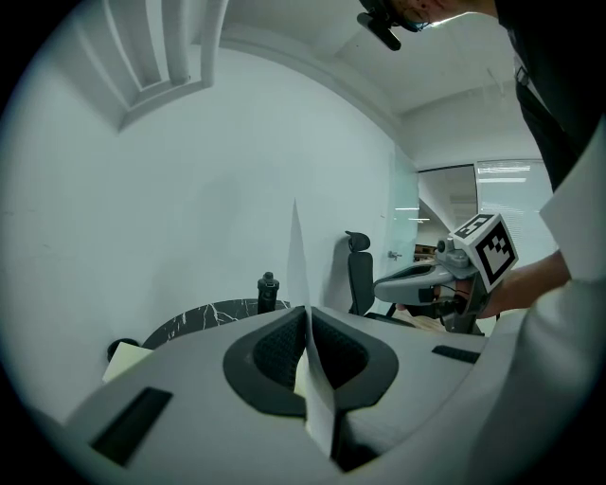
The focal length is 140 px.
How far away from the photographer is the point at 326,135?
1.07 meters

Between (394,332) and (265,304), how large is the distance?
0.56m

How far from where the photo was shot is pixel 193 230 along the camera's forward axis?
2.308 ft

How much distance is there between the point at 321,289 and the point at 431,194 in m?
3.88

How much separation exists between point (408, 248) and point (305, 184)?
185.7cm

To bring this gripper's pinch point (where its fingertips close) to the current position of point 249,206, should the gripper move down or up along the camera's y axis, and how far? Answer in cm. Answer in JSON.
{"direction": "up", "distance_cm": 26.5}

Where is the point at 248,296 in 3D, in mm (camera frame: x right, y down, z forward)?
(-369, 385, 892)

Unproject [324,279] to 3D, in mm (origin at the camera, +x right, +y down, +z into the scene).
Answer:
(179, 347, 1206)

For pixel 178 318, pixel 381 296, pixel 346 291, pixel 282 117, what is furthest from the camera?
pixel 346 291

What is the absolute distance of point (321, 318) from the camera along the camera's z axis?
90 millimetres

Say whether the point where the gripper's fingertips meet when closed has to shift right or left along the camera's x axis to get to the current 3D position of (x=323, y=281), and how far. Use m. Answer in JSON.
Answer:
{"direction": "right", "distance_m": 0.163}

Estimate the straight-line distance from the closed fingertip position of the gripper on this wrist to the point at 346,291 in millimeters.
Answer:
1394

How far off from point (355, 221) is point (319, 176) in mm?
553

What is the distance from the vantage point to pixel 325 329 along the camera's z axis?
0.281 ft

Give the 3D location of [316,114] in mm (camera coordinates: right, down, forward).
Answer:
(115, -1094, 1008)

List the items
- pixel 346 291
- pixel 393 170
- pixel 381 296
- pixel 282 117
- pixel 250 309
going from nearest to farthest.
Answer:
pixel 381 296, pixel 250 309, pixel 282 117, pixel 346 291, pixel 393 170

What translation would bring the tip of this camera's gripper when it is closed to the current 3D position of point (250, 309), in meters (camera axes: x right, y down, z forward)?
(-0.275, 0.297, 0.546)

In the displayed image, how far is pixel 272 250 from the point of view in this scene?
95.4cm

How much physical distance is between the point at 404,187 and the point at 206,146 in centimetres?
232.0

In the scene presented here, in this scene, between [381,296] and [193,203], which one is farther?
[193,203]

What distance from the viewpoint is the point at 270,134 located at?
84.8cm

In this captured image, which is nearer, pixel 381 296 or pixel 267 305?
pixel 381 296

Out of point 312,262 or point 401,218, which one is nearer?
point 312,262

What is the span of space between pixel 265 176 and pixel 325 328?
958 mm

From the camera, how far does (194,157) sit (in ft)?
2.12

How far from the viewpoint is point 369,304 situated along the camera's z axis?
3.586 feet

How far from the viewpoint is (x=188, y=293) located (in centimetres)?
71.1
